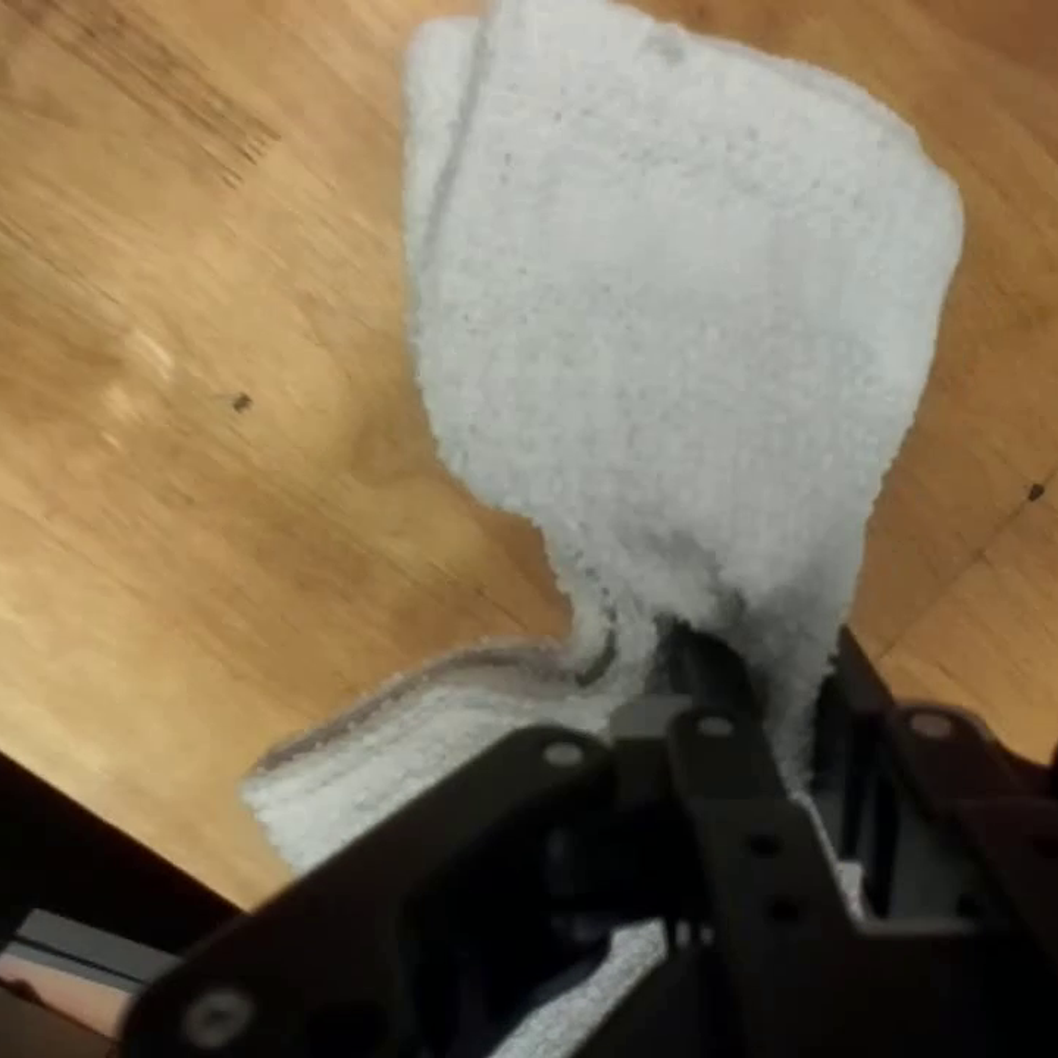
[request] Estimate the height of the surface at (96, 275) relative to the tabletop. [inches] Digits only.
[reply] 0.0
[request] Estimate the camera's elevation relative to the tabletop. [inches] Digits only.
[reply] 13.9
